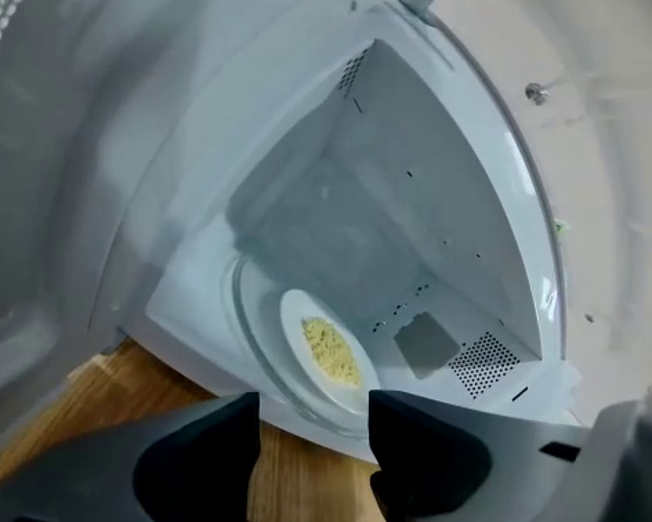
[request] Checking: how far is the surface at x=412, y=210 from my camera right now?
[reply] Its depth is about 266 millimeters.
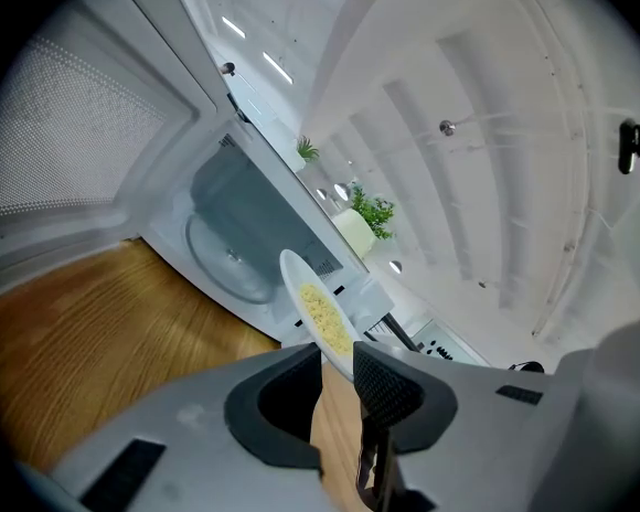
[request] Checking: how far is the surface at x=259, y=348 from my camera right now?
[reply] Its depth is about 285 millimeters.
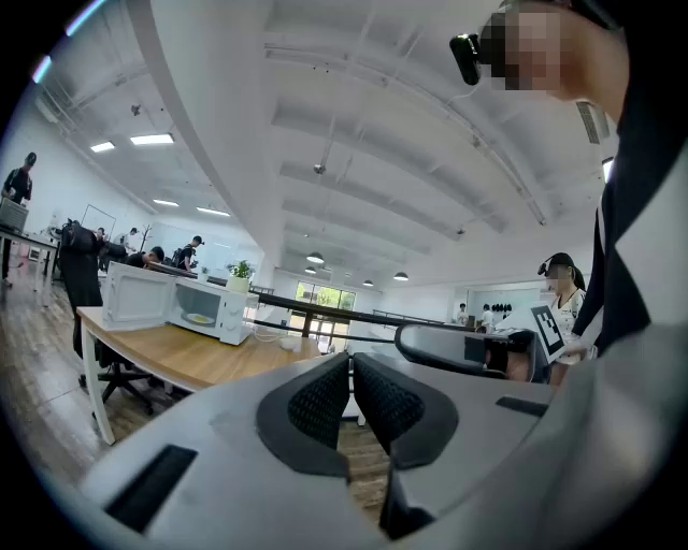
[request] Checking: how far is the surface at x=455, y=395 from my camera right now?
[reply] Its depth is about 51 millimeters.
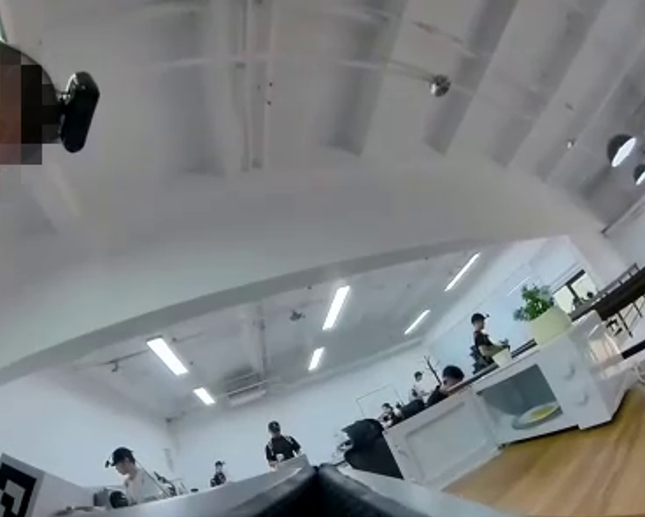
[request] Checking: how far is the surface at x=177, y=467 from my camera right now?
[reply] Its depth is about 3773 millimeters.
